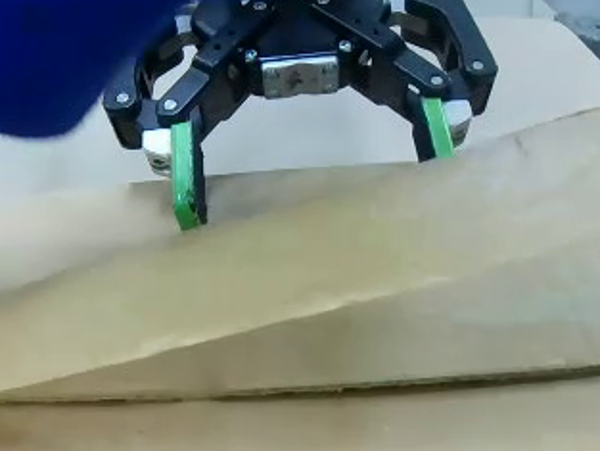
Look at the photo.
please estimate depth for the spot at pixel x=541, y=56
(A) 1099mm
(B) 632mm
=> B
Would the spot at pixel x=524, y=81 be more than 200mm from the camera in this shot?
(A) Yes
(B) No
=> A
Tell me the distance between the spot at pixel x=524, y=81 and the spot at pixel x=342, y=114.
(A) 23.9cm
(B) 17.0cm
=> B
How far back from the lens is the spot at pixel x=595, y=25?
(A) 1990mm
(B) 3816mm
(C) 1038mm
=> A
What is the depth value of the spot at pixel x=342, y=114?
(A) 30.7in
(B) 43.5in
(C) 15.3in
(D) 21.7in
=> D
